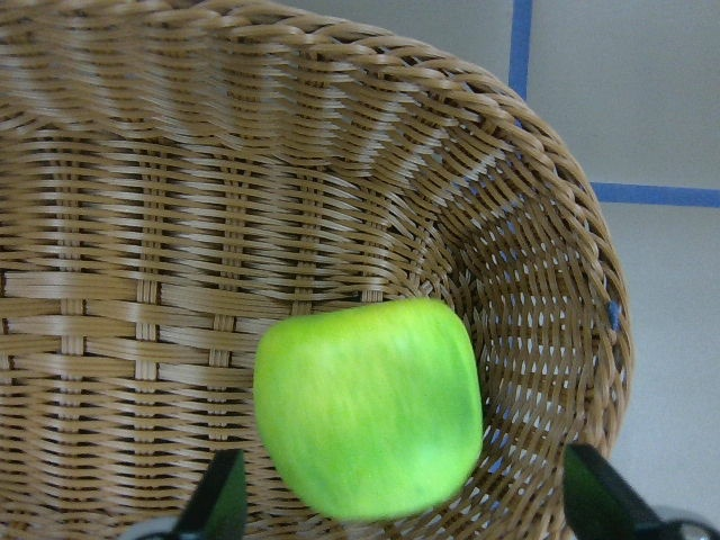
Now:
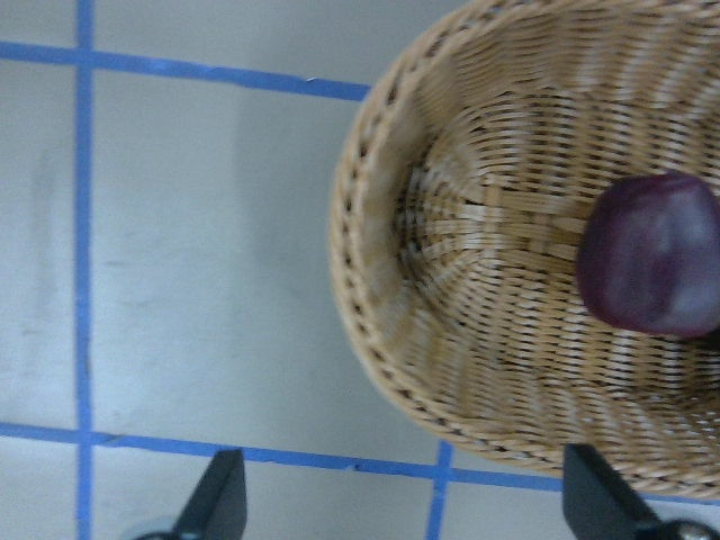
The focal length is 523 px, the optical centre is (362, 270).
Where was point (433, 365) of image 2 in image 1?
out of view
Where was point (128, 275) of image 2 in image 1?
out of view
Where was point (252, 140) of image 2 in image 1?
out of view
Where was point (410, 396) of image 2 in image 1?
out of view
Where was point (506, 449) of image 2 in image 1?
out of view
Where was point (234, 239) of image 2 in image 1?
out of view
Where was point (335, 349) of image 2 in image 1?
out of view
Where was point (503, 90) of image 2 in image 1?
out of view
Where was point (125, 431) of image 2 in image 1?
out of view
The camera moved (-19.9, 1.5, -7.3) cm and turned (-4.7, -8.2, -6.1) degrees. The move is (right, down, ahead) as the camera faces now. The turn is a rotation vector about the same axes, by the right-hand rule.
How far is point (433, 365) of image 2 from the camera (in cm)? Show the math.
Same point in image 1: out of view, so can't triangulate
Estimated depth ≈ 29.4 cm
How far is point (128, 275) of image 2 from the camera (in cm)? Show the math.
Same point in image 1: out of view, so can't triangulate
Estimated depth ≈ 32.1 cm
